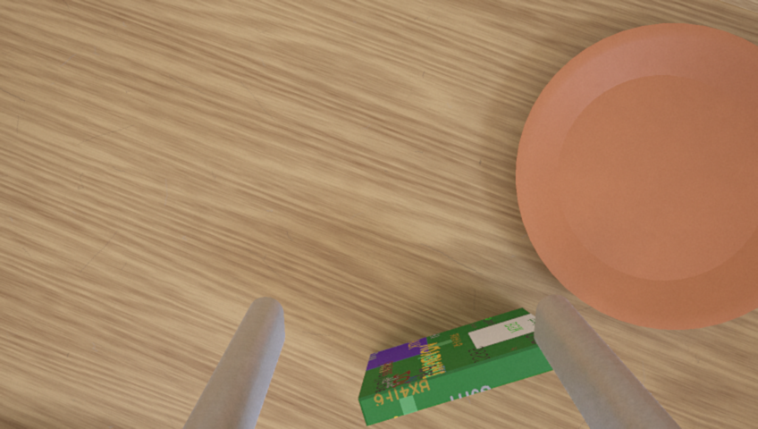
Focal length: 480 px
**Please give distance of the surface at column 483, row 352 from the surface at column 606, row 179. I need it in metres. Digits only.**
0.100

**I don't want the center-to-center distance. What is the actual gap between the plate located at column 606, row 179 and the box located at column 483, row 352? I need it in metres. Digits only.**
0.019

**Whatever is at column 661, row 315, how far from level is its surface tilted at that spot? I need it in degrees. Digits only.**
25

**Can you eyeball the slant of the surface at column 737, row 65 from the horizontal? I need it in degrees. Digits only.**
26

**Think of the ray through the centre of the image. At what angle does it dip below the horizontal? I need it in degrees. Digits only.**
86

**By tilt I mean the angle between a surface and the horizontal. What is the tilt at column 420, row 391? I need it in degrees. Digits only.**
0

